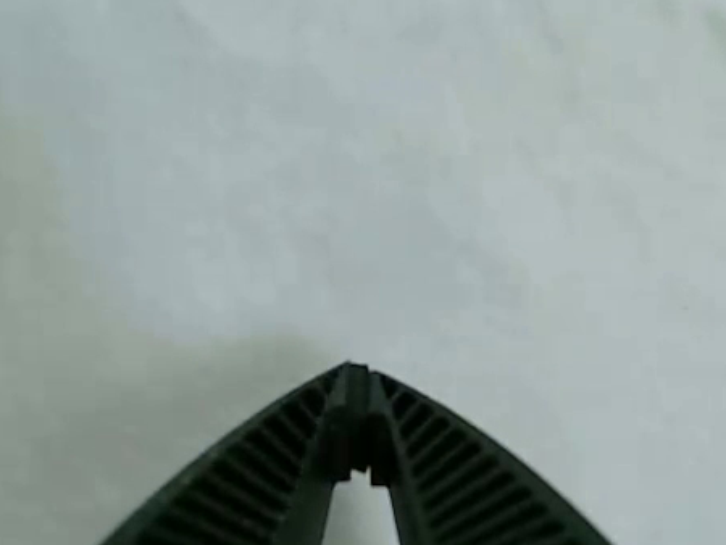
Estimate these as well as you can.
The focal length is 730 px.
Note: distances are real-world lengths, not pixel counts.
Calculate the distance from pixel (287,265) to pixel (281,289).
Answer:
Measured in 3D, the distance from pixel (287,265) to pixel (281,289) is 5 millimeters.
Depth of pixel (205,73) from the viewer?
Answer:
From the look of it, pixel (205,73) is 155 millimeters from the camera.
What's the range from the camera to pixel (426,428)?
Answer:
From the viewpoint of this photo, pixel (426,428) is 107 millimeters away.
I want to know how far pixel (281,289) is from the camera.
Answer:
Pixel (281,289) appears at a camera distance of 146 millimeters.
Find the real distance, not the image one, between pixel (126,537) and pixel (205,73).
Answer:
The distance of pixel (126,537) from pixel (205,73) is about 101 millimeters.
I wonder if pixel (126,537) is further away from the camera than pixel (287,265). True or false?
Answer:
False
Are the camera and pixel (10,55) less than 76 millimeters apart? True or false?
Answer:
False
